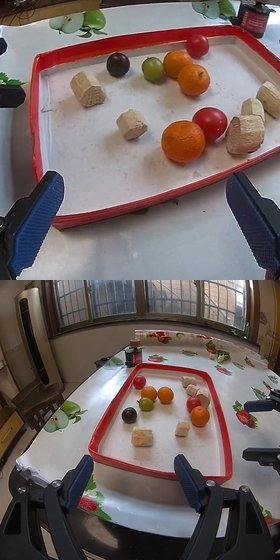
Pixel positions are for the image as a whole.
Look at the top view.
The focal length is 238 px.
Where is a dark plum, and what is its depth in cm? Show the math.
Location: (117, 65)
Endpoints: (118, 52), (118, 78)
Size in the image = 78 - 52 = 26 px
Actual size ~ 3.1 cm
Depth = focal length * actual size / size in the image = 238 * 3.1 / 26 = 28.4 cm
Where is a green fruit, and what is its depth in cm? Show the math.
Location: (152, 68)
Endpoints: (150, 56), (156, 84)
Size in the image = sqrt((156 - 150)**2 + (84 - 56)**2) = 29 px
Actual size ~ 3.2 cm
Depth = focal length * actual size / size in the image = 238 * 3.2 / 29 = 26.3 cm
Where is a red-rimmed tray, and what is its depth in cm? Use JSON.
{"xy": [37, 114], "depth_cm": 21.5}
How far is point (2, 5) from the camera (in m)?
1.508
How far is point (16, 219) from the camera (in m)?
0.071
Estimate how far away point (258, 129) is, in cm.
19.4
